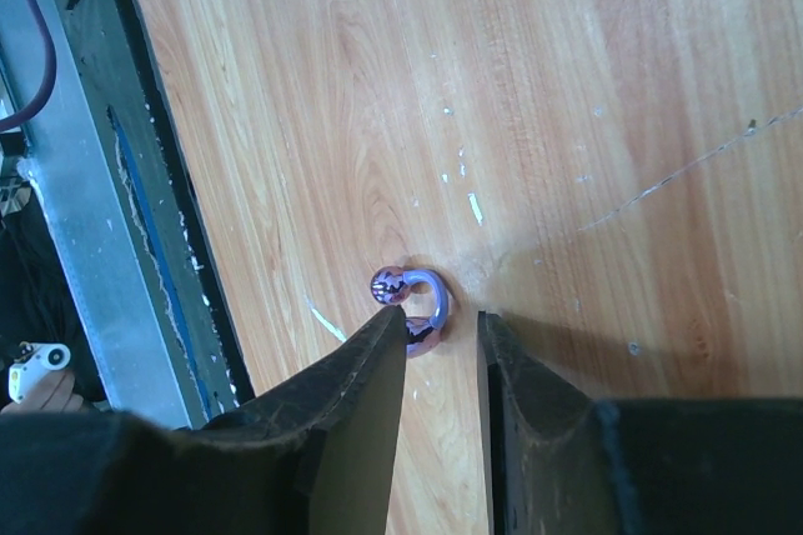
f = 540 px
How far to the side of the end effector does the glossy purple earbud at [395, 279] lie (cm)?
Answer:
left by 1.5
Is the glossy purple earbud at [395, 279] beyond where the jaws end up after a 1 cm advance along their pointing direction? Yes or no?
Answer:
yes
